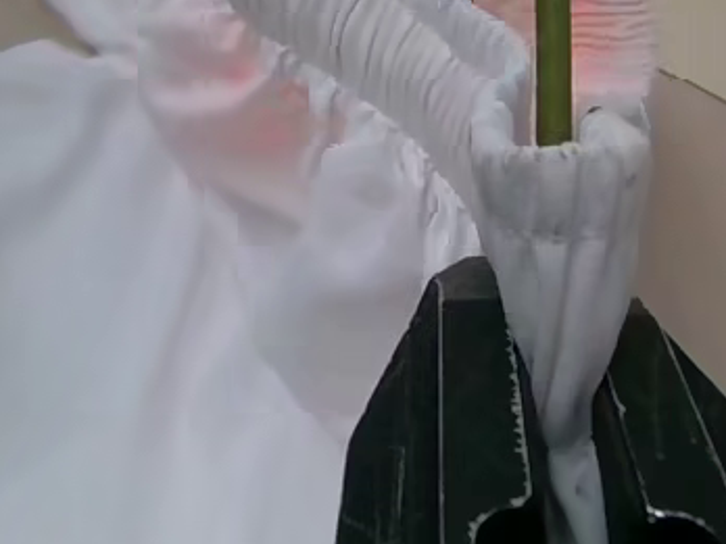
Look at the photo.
- checking depth order, pixel <151, 526> or the fabric @ <560, 338> nearer the camera? Use a full sentence.
- Between the fabric @ <560, 338> and pixel <151, 526>, the nearer to the camera turns out to be the fabric @ <560, 338>.
- I'm trying to figure out if pixel <107, 140> or pixel <5, 442> is closer to the camera. Which? Use a full sentence.
- Checking pixel <107, 140> against pixel <5, 442>, the one with less depth is pixel <5, 442>.
- Distance between pixel <487, 71> and the fabric @ <560, 338> please
I need it in cm. Use a full sentence.
- From pixel <487, 71> to the fabric @ <560, 338> it is 3.1 cm.
